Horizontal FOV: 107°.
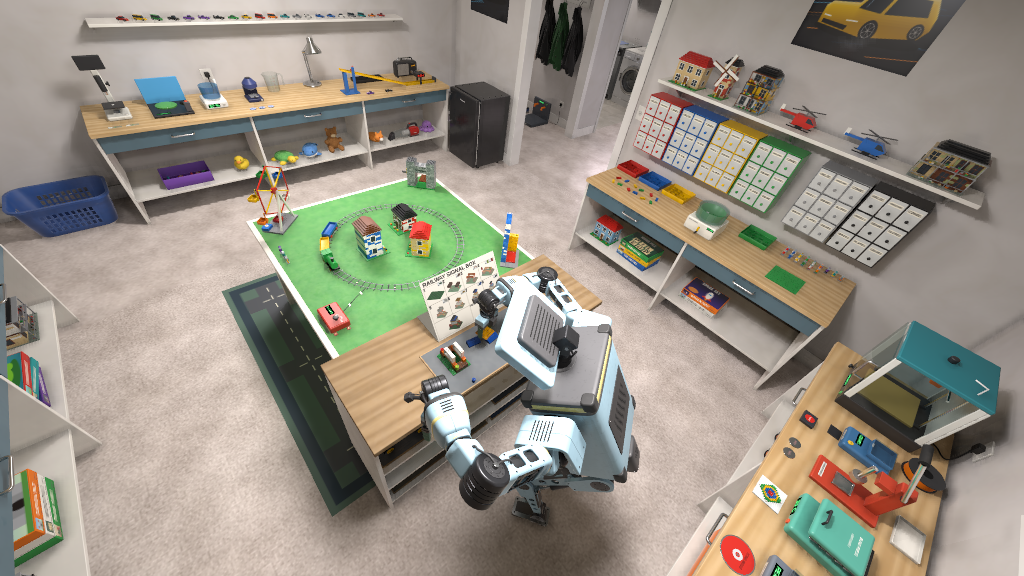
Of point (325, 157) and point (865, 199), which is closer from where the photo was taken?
point (865, 199)

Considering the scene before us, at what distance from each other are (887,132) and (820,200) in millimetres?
453

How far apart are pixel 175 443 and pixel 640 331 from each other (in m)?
3.057

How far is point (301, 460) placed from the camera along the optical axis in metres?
2.069

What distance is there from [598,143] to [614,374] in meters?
4.969

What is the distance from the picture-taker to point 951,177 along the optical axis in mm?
1943

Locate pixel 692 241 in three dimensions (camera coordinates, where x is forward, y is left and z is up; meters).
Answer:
(2.660, -1.262, 0.325)

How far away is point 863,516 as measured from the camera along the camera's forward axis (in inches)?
56.95

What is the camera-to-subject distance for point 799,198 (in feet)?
8.110

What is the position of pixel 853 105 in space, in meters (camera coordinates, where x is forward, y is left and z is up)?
(2.237, -2.008, 1.073)

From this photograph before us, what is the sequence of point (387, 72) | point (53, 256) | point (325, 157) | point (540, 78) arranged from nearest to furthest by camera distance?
point (53, 256) → point (325, 157) → point (387, 72) → point (540, 78)

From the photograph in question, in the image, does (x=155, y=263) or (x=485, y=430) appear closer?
(x=485, y=430)

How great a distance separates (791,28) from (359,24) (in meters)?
3.714

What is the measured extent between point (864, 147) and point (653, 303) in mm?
1596

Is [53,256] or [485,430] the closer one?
[485,430]

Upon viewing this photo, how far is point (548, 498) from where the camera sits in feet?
6.865

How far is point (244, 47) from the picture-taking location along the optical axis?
3339 millimetres

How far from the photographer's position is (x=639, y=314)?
3.190 metres

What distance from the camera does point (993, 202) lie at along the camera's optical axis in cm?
199.0

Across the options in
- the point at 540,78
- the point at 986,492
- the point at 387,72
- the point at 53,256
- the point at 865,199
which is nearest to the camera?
the point at 986,492

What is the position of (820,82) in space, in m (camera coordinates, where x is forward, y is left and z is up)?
(2.304, -1.869, 1.245)

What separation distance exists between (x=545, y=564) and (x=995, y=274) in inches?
113.33

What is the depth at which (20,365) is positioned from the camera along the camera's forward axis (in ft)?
6.131
